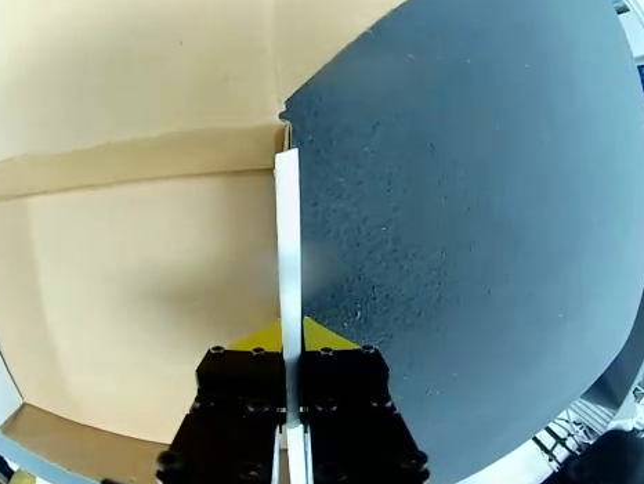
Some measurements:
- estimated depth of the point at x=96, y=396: 102 mm
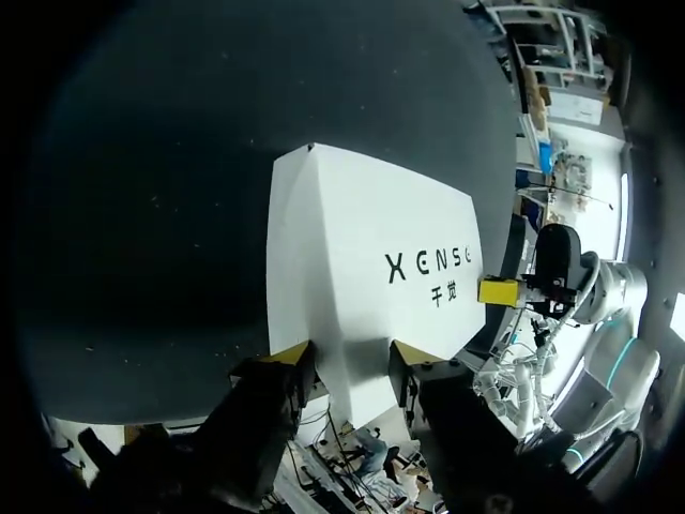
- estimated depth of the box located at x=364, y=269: 108 mm
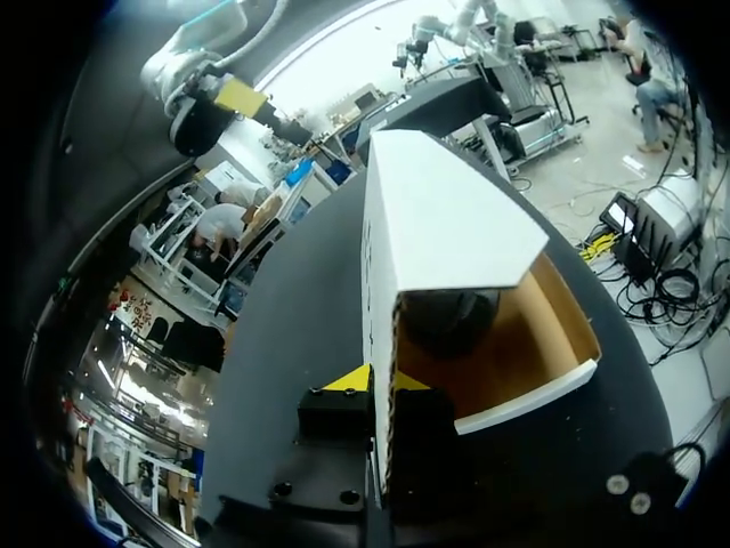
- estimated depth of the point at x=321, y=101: 3295 mm
